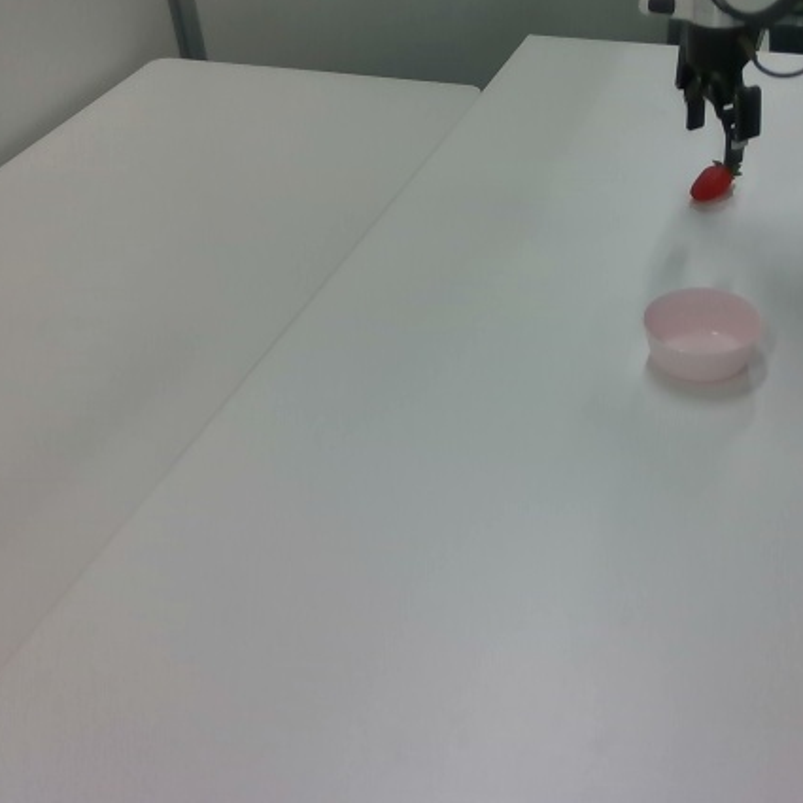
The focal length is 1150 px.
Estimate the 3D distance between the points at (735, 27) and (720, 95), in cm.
7.7
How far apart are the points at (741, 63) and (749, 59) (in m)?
0.012
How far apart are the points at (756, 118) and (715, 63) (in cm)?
7.6
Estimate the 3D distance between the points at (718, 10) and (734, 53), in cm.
5.9
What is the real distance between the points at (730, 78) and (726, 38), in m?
0.049
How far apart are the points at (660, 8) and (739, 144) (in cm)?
18.1
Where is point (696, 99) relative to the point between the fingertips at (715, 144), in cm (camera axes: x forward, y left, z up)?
0.7, 2.1, 5.5
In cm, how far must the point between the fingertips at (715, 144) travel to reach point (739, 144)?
6.0
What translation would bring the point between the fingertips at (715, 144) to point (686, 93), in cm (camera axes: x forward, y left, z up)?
0.3, 3.3, 6.1
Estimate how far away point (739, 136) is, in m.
1.283
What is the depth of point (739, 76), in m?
1.276
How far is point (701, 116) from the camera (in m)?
1.396
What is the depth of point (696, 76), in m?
1.323
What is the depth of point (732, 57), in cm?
125.9
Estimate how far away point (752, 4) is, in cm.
108.8
